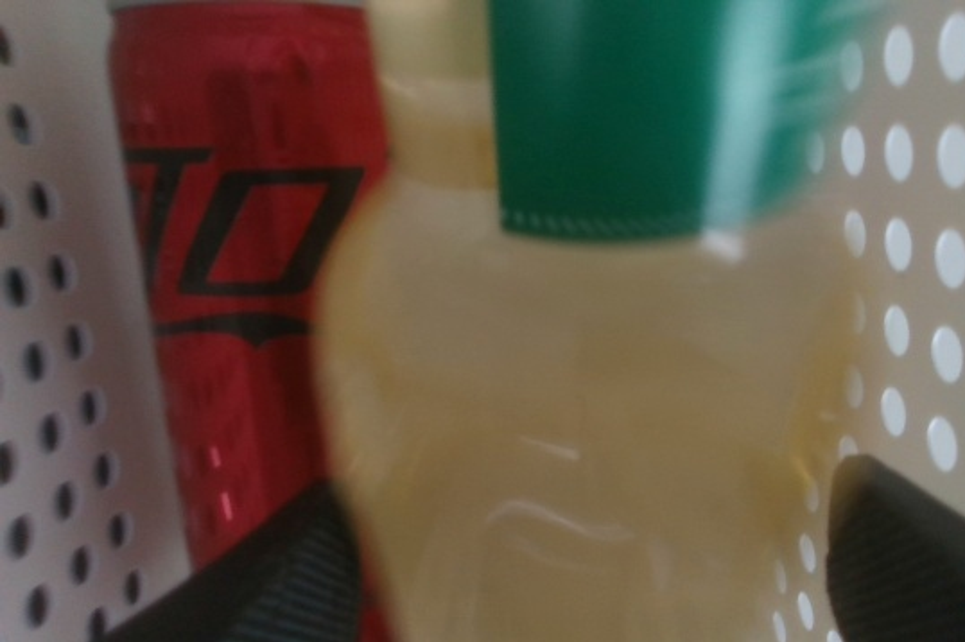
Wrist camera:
Operator: With the camera turned upside down around its lens axis, which side of the red soda can at column 214, row 234 would the yellow tea bottle at column 574, row 359 be on, right or left?
Robot: left
Operator: If you trim the photo inward from its left edge, which gets cut off first, the yellow tea bottle at column 574, row 359 or the red soda can at column 214, row 234?
Robot: the red soda can
Operator: If you crop this photo a little at a time from the top edge, which of the red soda can at column 214, row 234 or the yellow tea bottle at column 574, row 359 gets cut off first?
Robot: the red soda can
